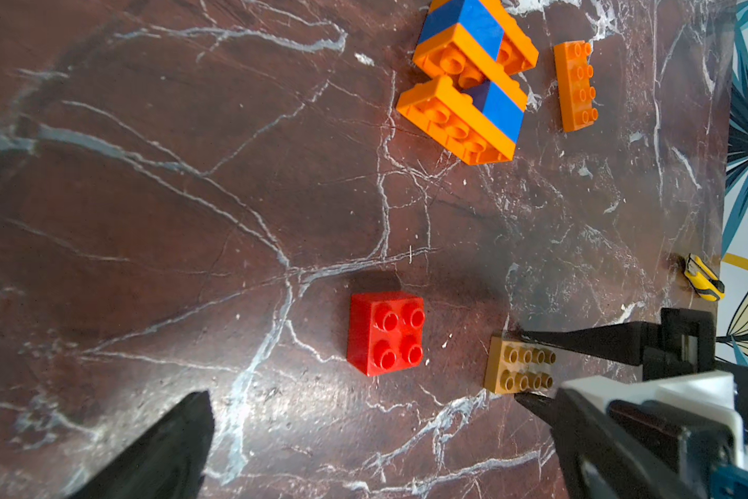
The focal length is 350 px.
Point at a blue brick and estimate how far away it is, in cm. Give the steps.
Location: (463, 9)
Endpoints: (429, 14), (503, 30)
Span in the image = √((503 - 429)² + (30 - 14)²) = 76 px
Real span ≈ 4.1 cm
Distance = focal length × real span / span in the image = 350 × 4.1 / 76 = 18.9 cm
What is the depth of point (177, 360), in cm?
13.2
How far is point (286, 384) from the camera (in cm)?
15.6
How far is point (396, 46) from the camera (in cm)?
18.9
